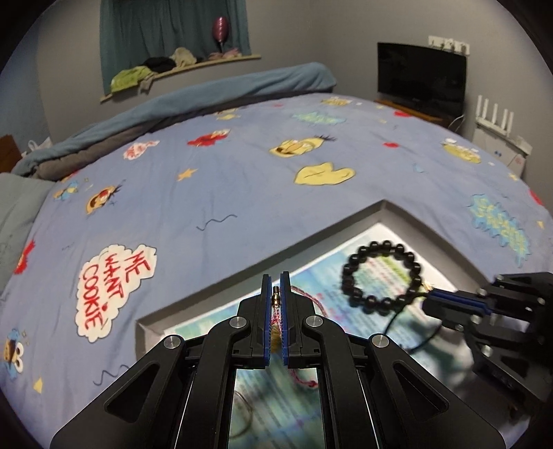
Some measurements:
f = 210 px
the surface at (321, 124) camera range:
55.1 centimeters.
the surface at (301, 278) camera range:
20.4 centimeters.
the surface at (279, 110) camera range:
71.8 centimeters.
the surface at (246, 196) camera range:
31.8 centimeters.
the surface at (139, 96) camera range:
138.5 centimeters.
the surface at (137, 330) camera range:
14.3 centimeters.
